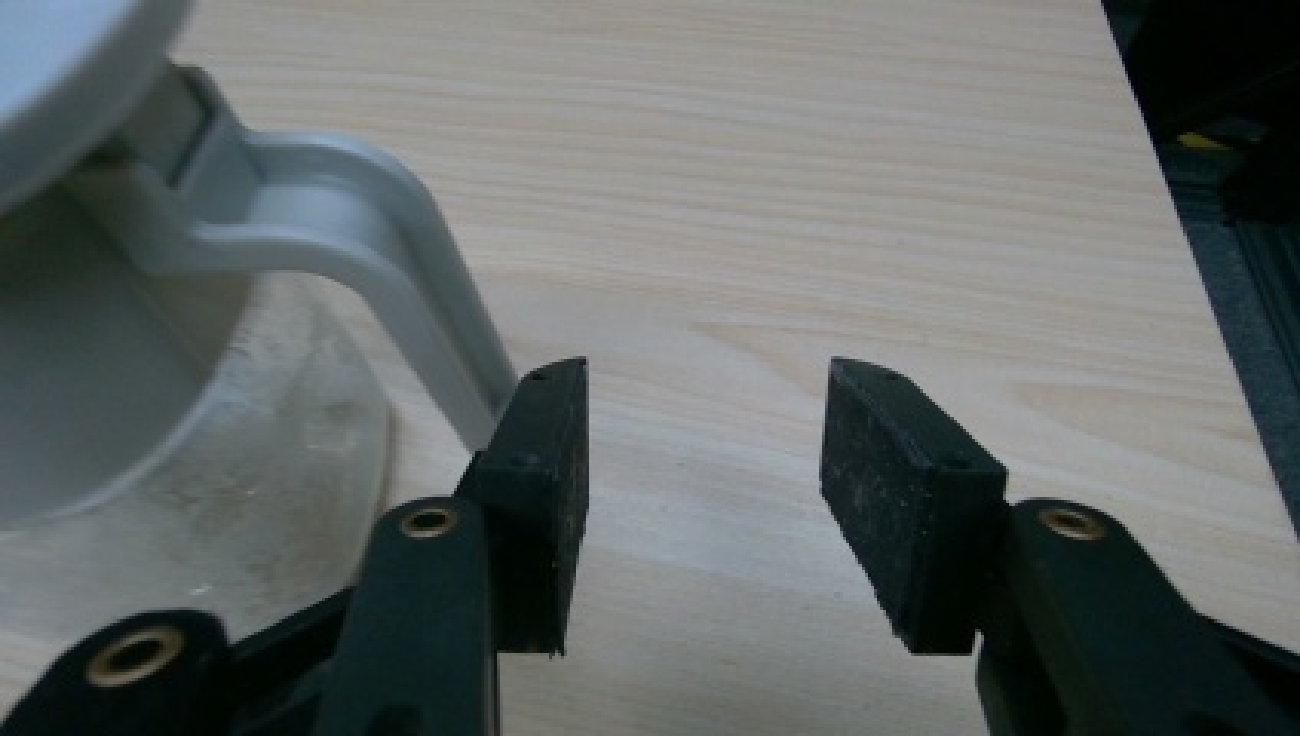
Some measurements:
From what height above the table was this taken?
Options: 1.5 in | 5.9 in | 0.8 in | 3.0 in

5.9 in

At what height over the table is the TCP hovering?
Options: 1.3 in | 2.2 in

2.2 in

